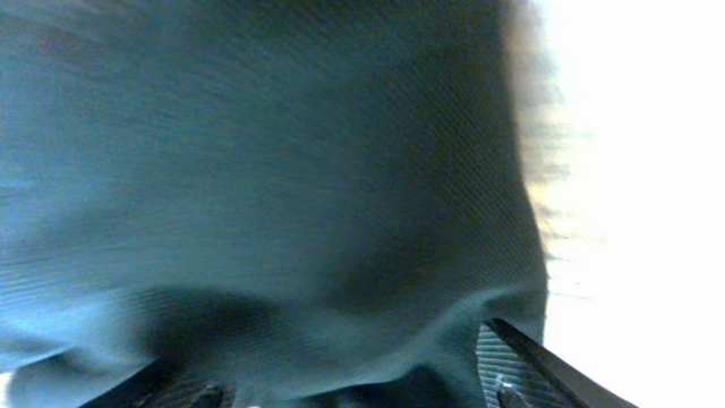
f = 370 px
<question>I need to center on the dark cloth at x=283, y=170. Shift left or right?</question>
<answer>Confirmed: left.</answer>
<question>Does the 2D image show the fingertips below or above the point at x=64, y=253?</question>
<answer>The fingertips appear below the point at x=64, y=253 in the 2D image.</answer>
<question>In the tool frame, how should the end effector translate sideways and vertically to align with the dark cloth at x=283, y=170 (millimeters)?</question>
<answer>Shift 18 millimeters to the left and 41 millimeters up.</answer>
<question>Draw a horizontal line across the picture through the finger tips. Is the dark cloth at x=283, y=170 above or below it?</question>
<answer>The dark cloth at x=283, y=170 appears above the finger tips in the picture.</answer>
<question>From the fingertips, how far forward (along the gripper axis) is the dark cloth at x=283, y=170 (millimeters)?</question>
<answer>14 millimeters or so.</answer>
